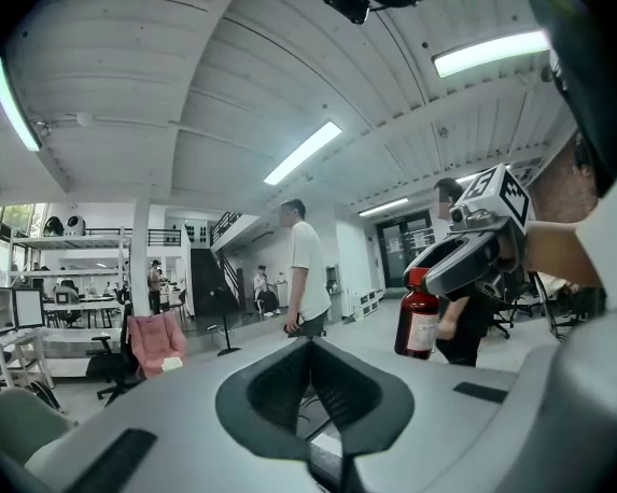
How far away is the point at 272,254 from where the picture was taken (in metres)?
5.108

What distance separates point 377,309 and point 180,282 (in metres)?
5.977

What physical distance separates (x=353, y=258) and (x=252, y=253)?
11.871 feet

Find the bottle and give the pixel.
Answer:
[418, 314]

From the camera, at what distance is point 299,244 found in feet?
3.834

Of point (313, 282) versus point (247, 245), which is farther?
point (247, 245)

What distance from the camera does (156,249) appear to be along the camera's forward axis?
5.886m

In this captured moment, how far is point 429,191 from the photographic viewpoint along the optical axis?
137.95 inches

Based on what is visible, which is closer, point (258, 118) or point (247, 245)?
point (258, 118)

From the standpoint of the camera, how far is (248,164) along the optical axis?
7.340ft

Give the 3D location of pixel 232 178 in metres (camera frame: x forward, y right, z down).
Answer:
(2.492, -1.275, -1.160)

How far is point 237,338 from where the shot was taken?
2701 millimetres

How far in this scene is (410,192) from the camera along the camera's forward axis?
3.248m

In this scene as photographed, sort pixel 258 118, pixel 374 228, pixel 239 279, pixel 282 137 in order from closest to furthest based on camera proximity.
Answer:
pixel 258 118 < pixel 282 137 < pixel 239 279 < pixel 374 228

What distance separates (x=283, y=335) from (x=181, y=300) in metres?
2.829

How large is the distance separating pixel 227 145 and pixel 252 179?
85.8 cm

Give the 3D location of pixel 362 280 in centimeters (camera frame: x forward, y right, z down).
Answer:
(428.1, 148.1, 92.5)

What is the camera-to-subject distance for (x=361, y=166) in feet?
8.609
